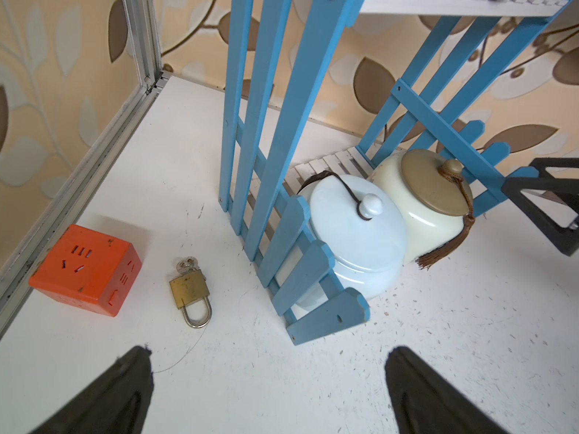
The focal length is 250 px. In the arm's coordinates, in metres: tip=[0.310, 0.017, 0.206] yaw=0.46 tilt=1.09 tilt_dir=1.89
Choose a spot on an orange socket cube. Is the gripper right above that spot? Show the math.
Orange socket cube: pixel (89, 268)
Spot straight below the gripper: (224, 383)
Offset right in the image ≈ -0.133 m
Offset up in the image ≈ 0.079 m
Image right, in the arm's axes = (cos(yaw), sin(yaw)) = (cos(0.46), sin(0.46)) = (0.896, 0.444)
Image up, in the arm's axes = (-sin(yaw), cos(yaw)) = (-0.444, 0.896)
Move = offset right × image right + offset up × image up = -0.133 × (0.896, 0.444) + 0.079 × (-0.444, 0.896) = (-0.154, 0.012) m
Goal = tip + move = (0.310, 0.017) + (-0.154, 0.012) = (0.156, 0.029) m
Length of the move = √((-0.154)² + 0.012²) = 0.154 m
Lined up (within 0.02 m)? 0.154 ≥ 0.02, so no
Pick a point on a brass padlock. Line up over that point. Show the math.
Brass padlock: pixel (190, 289)
Spot straight below the gripper: (224, 383)
Offset right in the image ≈ -0.048 m
Offset up in the image ≈ 0.083 m
Image right, in the arm's axes = (cos(yaw), sin(yaw)) = (cos(0.46), sin(0.46)) = (0.896, 0.444)
Image up, in the arm's axes = (-sin(yaw), cos(yaw)) = (-0.444, 0.896)
Move = offset right × image right + offset up × image up = -0.048 × (0.896, 0.444) + 0.083 × (-0.444, 0.896) = (-0.080, 0.053) m
Goal = tip + move = (0.310, 0.017) + (-0.080, 0.053) = (0.230, 0.070) m
Length of the move = √((-0.080)² + 0.053²) = 0.096 m
Lined up already (within 0.02 m)? 0.096 ≥ 0.02, so no
